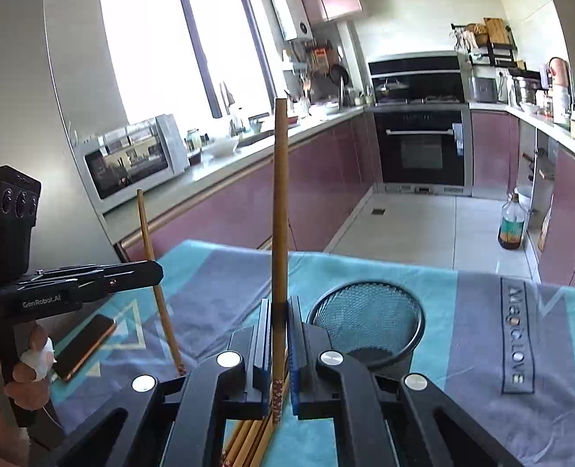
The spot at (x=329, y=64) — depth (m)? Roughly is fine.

2.36 m

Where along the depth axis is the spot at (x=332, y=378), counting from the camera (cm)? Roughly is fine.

7 cm

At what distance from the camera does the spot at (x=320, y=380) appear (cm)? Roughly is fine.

7 cm

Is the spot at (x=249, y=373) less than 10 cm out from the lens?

yes

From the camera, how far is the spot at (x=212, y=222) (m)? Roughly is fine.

0.89 m

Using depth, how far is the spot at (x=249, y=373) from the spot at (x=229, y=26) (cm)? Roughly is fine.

242 cm

